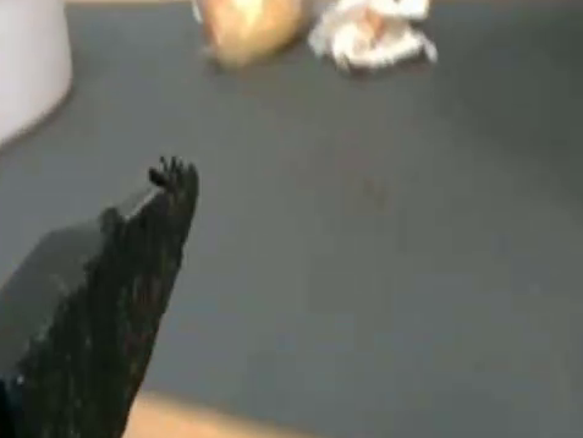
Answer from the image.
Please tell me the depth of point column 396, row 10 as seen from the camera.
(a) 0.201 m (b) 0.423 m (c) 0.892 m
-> (b)
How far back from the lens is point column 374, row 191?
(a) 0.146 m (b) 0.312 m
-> (b)
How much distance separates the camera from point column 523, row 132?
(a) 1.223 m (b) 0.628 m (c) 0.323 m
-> (c)
